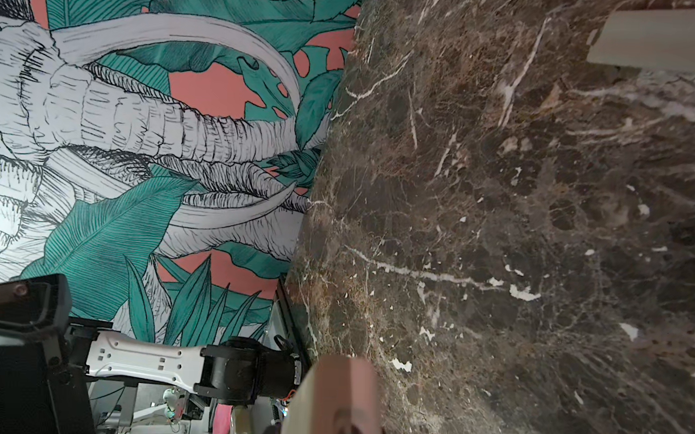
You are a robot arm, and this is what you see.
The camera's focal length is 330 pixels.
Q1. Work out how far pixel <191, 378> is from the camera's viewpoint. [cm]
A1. Somewhere near 44.8 cm.

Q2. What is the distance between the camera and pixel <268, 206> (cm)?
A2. About 76.6 cm from the camera.

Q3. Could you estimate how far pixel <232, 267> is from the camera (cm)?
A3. About 76.7 cm from the camera.

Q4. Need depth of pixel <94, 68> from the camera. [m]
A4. I'd say 0.601 m.

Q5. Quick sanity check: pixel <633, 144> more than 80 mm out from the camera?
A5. Yes

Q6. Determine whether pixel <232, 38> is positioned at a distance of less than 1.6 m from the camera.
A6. Yes

